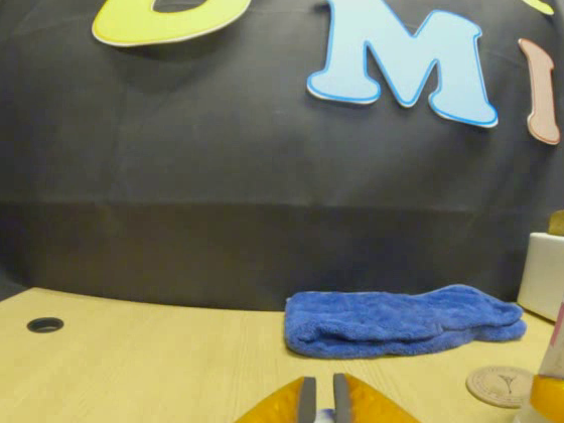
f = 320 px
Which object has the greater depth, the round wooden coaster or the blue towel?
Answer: blue towel
